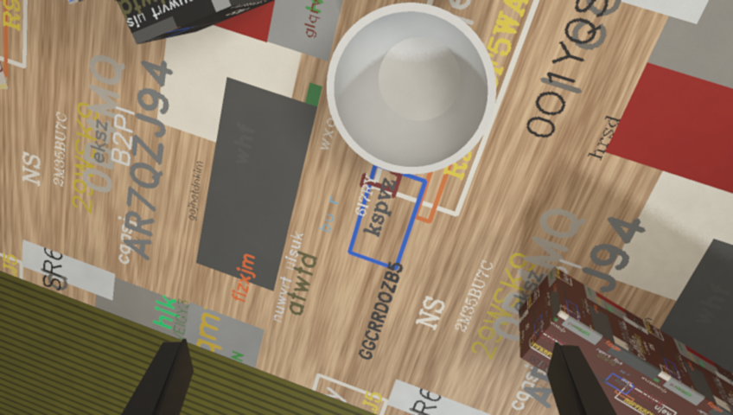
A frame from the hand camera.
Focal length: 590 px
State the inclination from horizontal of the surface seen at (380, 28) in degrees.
68
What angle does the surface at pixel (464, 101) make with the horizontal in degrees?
59
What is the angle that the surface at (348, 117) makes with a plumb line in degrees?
15
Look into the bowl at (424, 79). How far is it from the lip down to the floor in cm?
3.7
